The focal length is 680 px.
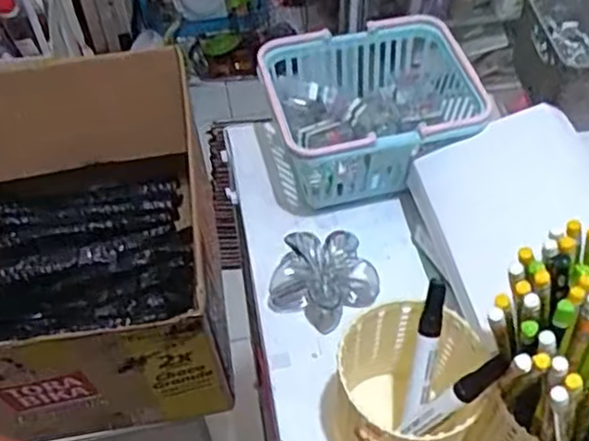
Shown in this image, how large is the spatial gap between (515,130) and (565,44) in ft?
0.355

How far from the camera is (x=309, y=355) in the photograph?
477 mm

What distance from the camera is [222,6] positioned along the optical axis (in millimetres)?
2191

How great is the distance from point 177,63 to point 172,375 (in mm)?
393

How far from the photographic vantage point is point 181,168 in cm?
99.6

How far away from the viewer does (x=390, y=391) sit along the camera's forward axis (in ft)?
1.530

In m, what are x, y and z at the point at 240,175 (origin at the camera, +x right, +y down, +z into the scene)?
(-0.046, -0.037, 0.591)

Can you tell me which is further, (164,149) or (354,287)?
(164,149)

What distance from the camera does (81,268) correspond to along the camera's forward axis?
36.68 inches

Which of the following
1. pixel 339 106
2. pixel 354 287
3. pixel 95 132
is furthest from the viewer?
pixel 95 132

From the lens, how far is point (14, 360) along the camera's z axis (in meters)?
0.655

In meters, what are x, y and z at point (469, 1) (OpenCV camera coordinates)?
(0.384, -0.472, 1.511)

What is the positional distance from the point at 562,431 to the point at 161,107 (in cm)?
69.8

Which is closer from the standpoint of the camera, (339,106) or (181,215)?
(339,106)

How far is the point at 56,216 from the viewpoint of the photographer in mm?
979

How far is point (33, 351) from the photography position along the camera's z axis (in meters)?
0.650

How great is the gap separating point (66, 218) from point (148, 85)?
23.4 cm

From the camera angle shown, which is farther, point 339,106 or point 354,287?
point 339,106

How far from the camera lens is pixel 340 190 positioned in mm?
540

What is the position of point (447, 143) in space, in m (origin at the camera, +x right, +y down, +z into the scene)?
(0.115, -0.056, 0.506)

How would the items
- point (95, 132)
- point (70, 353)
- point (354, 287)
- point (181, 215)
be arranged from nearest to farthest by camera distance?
point (354, 287) → point (70, 353) → point (95, 132) → point (181, 215)

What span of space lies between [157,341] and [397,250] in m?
0.278

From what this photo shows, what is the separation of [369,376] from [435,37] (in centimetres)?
28.9
